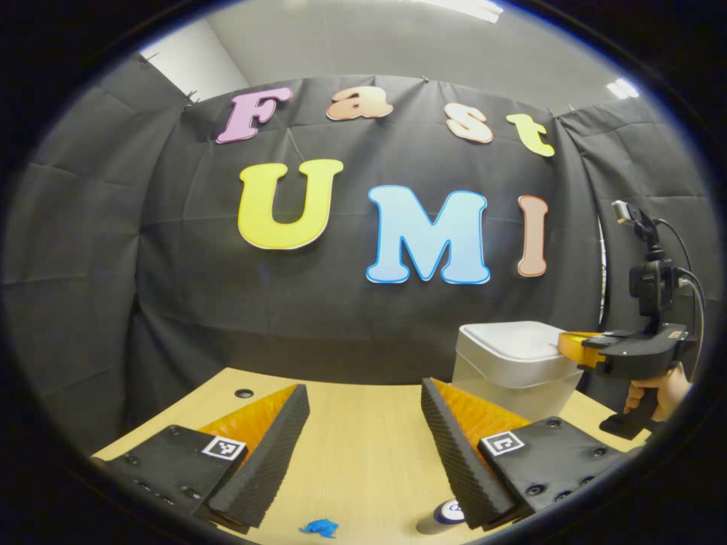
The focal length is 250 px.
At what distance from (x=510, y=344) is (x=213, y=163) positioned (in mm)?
1089

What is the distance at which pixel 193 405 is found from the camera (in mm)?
438

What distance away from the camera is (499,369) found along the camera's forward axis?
27.2 cm

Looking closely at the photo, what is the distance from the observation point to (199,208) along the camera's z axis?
27.77 inches

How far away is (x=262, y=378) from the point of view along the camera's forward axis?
0.697 meters

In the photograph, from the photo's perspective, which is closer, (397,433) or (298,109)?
(397,433)

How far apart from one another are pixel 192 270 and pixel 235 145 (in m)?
0.557

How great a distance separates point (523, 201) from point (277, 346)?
3.174 feet

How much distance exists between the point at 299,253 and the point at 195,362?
2.087 feet

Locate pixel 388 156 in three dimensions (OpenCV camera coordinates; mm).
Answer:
(85, -434, 711)

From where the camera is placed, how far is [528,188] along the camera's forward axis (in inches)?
26.99

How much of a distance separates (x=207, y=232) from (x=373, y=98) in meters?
0.856

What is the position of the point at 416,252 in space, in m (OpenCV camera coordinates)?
(0.151, -0.066, 0.682)

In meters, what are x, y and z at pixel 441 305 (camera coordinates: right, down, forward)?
(0.238, 0.113, 0.709)

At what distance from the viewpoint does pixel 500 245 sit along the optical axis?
681mm

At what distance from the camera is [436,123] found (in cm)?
71.1

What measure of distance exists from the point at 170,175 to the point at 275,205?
0.580m

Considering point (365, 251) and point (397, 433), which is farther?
point (365, 251)

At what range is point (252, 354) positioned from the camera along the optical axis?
0.703 m

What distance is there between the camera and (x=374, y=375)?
707 mm

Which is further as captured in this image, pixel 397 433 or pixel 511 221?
pixel 511 221
